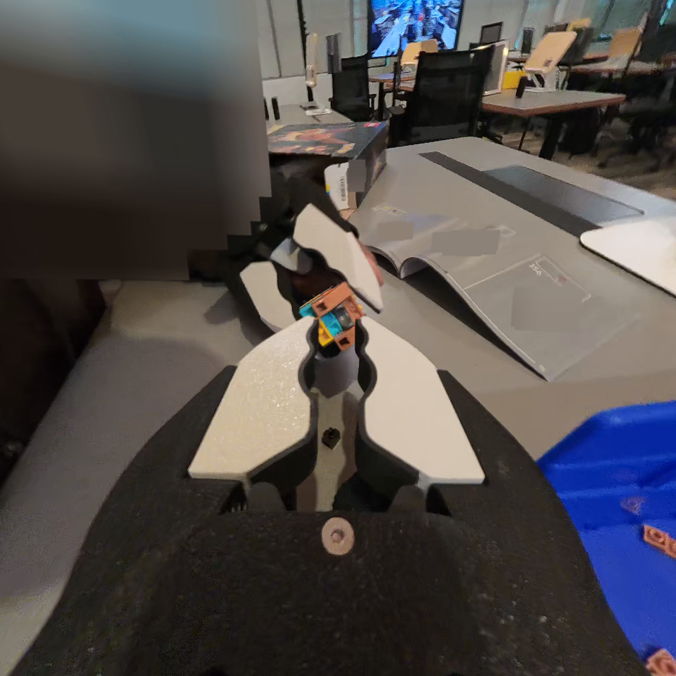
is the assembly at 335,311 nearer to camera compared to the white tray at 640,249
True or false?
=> true
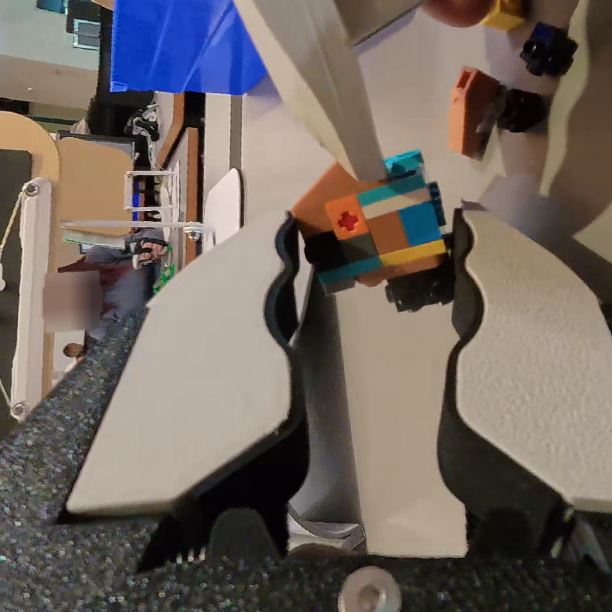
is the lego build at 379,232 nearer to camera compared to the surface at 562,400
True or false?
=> false
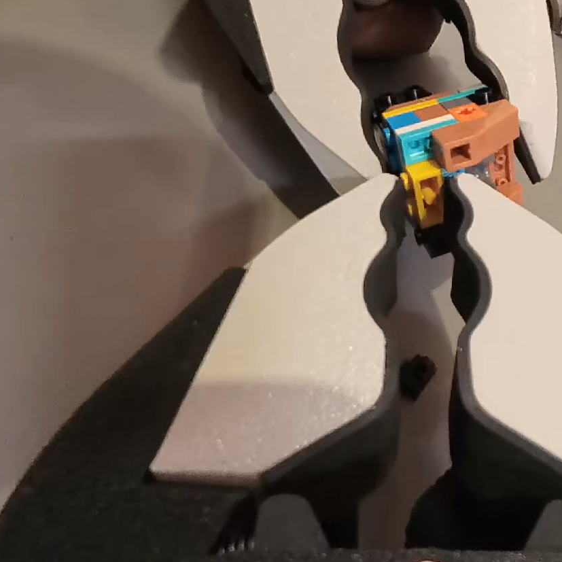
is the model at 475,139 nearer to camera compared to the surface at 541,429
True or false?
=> false
